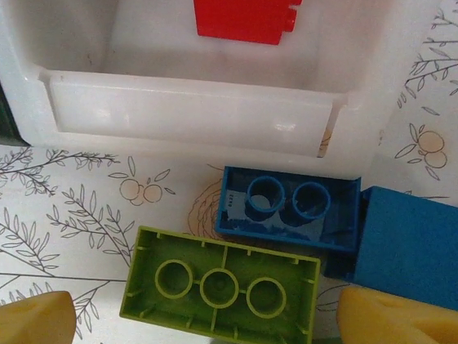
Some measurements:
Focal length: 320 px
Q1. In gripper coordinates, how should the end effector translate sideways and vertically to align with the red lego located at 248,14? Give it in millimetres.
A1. It's 18 millimetres to the right and 80 millimetres up.

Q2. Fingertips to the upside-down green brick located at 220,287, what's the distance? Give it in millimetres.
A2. I'd put it at 19 millimetres.

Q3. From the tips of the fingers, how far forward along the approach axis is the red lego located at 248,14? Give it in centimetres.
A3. Approx. 7.7 centimetres.

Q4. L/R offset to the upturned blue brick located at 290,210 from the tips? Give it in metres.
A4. Roughly 0.030 metres to the right.

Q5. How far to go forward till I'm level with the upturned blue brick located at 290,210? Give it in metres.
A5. That'd be 0.027 metres.

